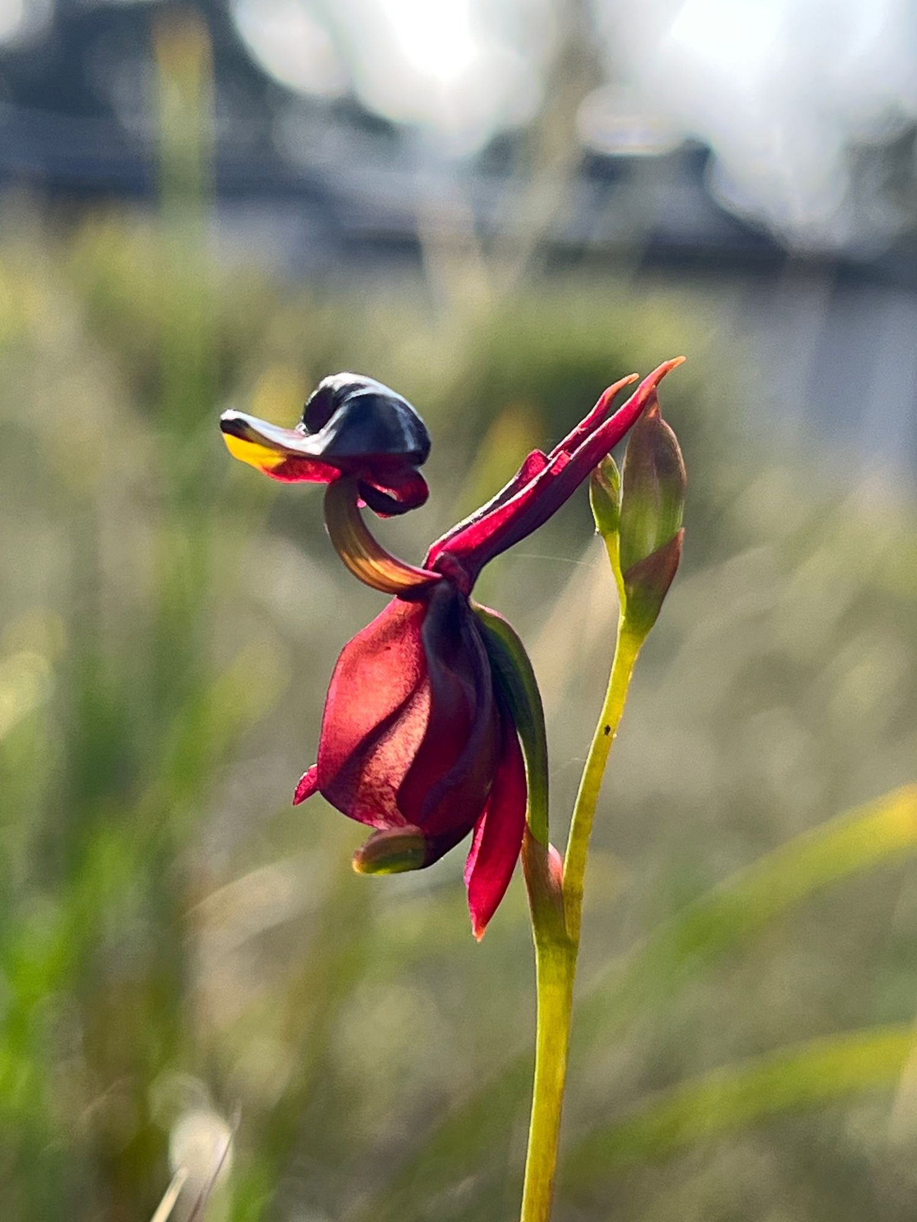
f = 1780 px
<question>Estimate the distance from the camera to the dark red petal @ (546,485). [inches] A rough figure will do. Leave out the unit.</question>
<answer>3</answer>
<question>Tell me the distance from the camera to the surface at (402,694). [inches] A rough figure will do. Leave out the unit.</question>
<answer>3</answer>
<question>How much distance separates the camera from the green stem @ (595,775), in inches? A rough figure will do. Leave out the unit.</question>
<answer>3</answer>
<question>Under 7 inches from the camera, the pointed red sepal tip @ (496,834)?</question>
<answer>Yes</answer>
